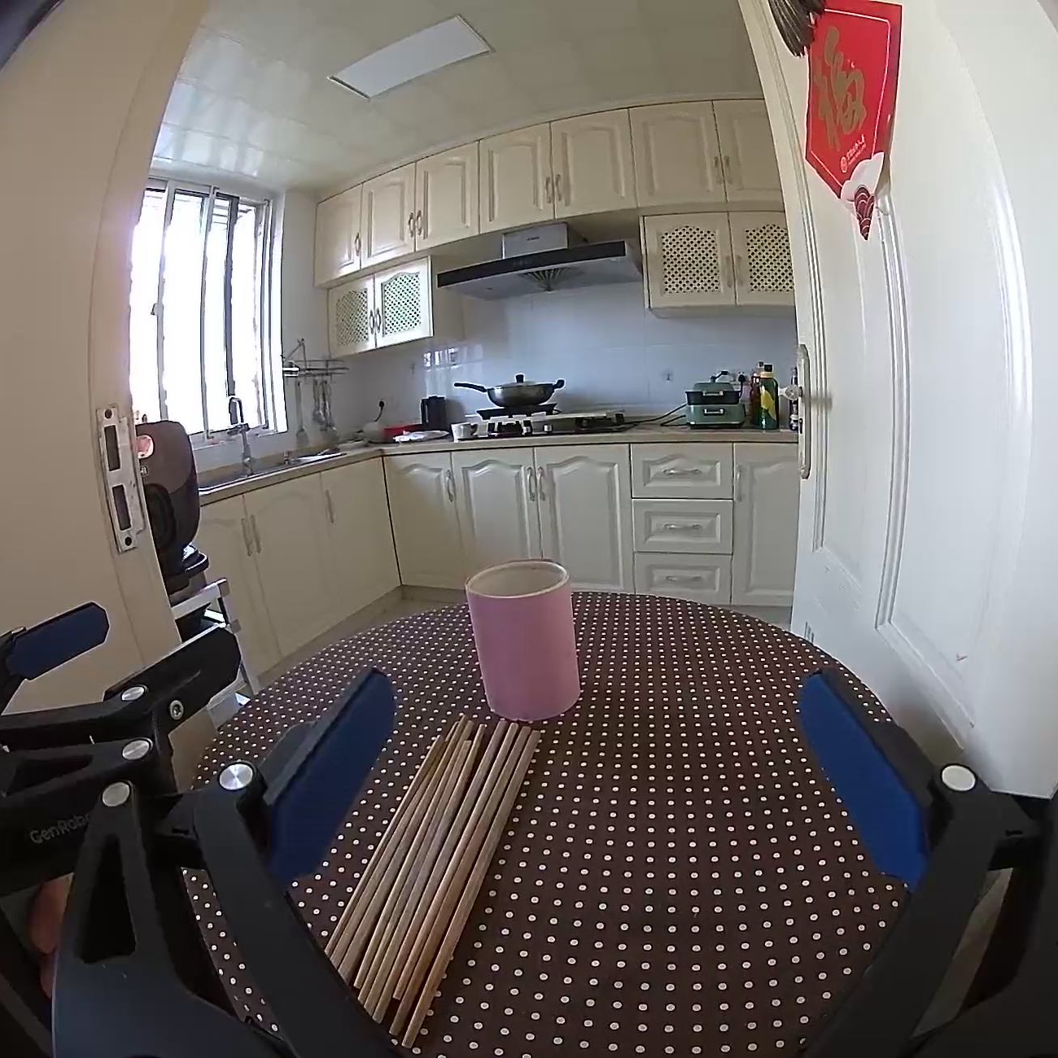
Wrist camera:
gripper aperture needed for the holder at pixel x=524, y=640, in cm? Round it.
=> 7 cm
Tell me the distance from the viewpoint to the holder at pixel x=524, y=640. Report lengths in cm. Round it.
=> 35 cm
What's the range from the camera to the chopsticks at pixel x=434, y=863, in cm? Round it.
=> 22 cm
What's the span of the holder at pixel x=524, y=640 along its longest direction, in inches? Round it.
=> 5 in
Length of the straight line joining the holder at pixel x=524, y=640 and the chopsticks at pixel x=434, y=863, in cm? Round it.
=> 17 cm
